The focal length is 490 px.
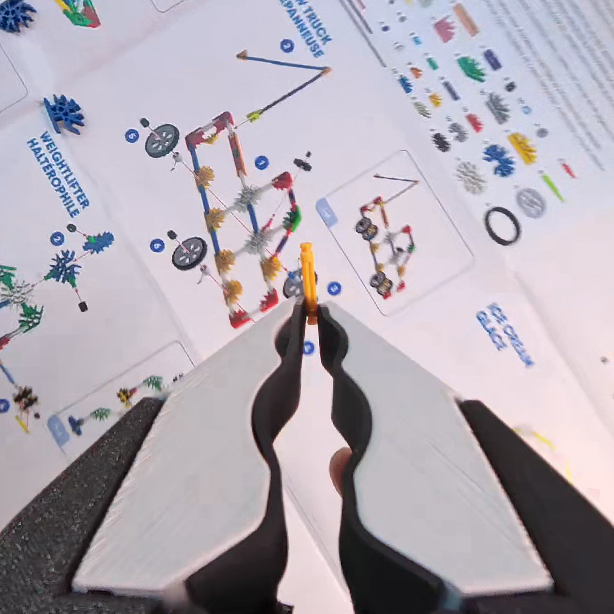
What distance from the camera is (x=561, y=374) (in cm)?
22.6

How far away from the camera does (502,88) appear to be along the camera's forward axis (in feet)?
0.82

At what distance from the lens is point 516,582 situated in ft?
0.20

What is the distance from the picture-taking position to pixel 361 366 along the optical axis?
4.15 inches

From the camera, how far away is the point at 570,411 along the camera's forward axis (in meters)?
0.22

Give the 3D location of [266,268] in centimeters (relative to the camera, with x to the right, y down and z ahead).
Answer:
(-1.9, -1.6, 23.9)

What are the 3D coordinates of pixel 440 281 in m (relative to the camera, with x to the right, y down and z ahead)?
(0.065, -0.010, 0.235)

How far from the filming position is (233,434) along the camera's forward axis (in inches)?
3.40

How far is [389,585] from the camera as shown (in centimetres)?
6.5

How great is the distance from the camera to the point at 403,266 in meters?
0.24

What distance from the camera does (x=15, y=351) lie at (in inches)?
9.24
